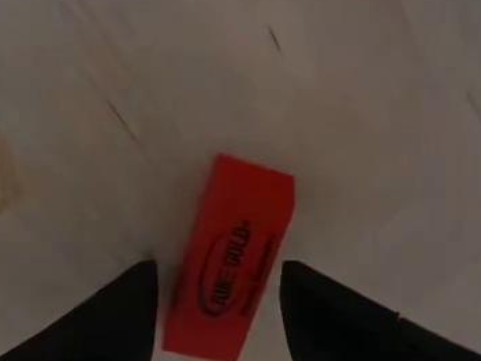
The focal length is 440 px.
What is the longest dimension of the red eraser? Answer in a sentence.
It comes to about 48 millimetres.

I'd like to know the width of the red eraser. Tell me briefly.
roughly 20 millimetres

